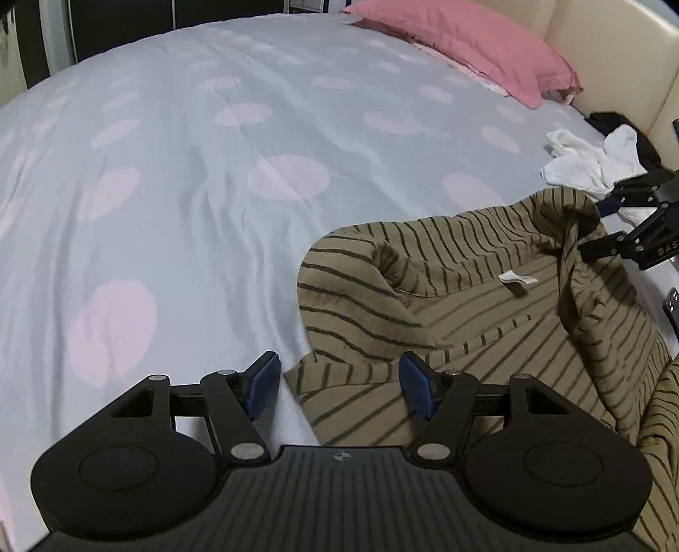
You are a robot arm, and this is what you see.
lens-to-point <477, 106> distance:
44.7 centimeters
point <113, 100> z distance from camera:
33.9 centimeters
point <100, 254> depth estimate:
17.7 centimeters
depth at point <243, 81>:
38.1 centimeters
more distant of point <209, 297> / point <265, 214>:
Point <265, 214>
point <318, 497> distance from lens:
4.6 centimeters
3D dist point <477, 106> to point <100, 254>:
56.2 centimeters
